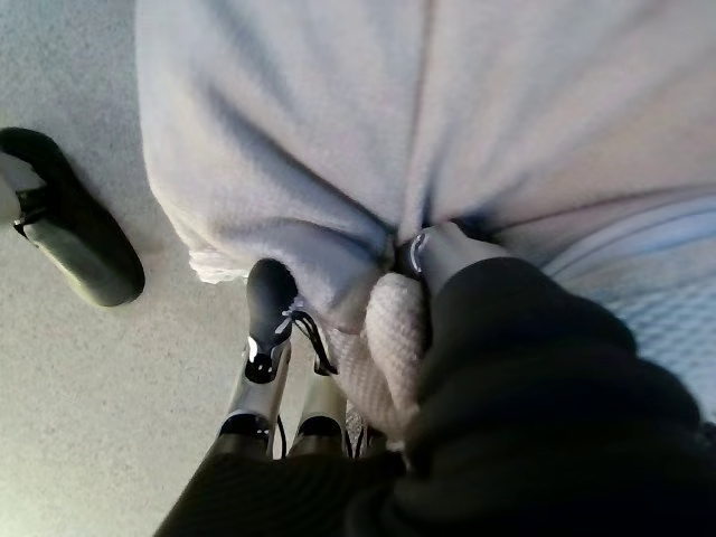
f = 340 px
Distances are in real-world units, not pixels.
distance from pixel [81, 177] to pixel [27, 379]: 22.5 centimeters.
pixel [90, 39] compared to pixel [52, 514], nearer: Pixel [90, 39].
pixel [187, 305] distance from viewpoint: 38.5 centimeters.
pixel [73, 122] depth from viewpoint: 33.6 centimeters.
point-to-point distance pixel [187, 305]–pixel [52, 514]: 29.3 centimeters.
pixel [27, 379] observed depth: 36.8 centimeters.
